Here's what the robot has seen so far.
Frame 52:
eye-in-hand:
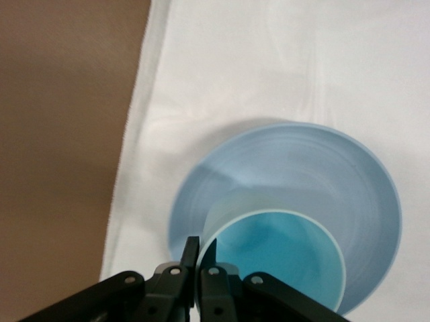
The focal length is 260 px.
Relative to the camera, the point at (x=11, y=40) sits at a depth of 202 mm.
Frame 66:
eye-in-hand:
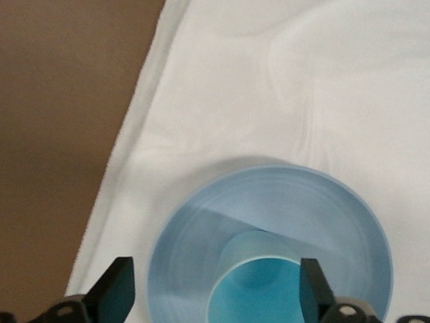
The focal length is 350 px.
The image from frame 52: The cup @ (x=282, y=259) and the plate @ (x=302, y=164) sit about 80 mm from each other.
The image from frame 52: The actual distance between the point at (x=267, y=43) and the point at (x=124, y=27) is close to 112 mm.
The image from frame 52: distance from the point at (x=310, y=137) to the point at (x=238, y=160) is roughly 63 mm
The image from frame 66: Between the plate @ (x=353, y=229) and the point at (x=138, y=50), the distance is 223 mm.
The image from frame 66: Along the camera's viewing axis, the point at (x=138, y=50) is 268 mm out.
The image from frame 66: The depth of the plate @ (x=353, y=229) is 283 mm.
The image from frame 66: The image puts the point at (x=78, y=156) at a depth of 278 mm.
